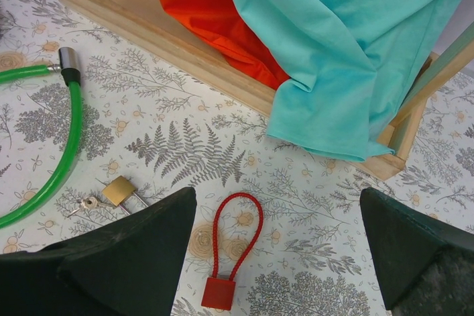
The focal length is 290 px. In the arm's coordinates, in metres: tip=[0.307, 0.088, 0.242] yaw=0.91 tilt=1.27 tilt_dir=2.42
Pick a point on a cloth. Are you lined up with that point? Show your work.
Cloth: at (348, 42)
Where the gripper would land if lowered straight down: (248, 243)
Offset right in the image ≈ 0.105 m
Offset up in the image ≈ 0.221 m
Image right, in the arm's axes = (cos(yaw), sin(yaw)) = (cos(0.91), sin(0.91)) = (0.614, 0.790)
Image up, in the arm's axes = (-sin(yaw), cos(yaw)) = (-0.790, 0.614)
Move = offset right × image right + offset up × image up = 0.105 × (0.614, 0.790) + 0.221 × (-0.790, 0.614) = (-0.110, 0.219) m
Target = tip + move = (0.307, 0.088) + (-0.110, 0.219) = (0.197, 0.307) m
Length of the move = √((-0.110)² + 0.219²) = 0.245 m
Lined up (within 0.02 m)? 0.245 ≥ 0.02, so no
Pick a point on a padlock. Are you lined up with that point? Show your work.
Padlock: at (216, 298)
Where the gripper would land if lowered straight down: (248, 243)
Offset right in the image ≈ -0.033 m
Offset up in the image ≈ -0.061 m
Image right, in the arm's axes = (cos(yaw), sin(yaw)) = (cos(0.91), sin(0.91)) = (0.614, 0.790)
Image up, in the arm's axes = (-sin(yaw), cos(yaw)) = (-0.790, 0.614)
Move = offset right × image right + offset up × image up = -0.033 × (0.614, 0.790) + (-0.061) × (-0.790, 0.614) = (0.028, -0.064) m
Target = tip + move = (0.307, 0.088) + (0.028, -0.064) = (0.335, 0.024) m
Length of the move = √(0.028² + (-0.064)²) = 0.070 m
Lined up (within 0.02 m)? 0.070 ≥ 0.02, so no
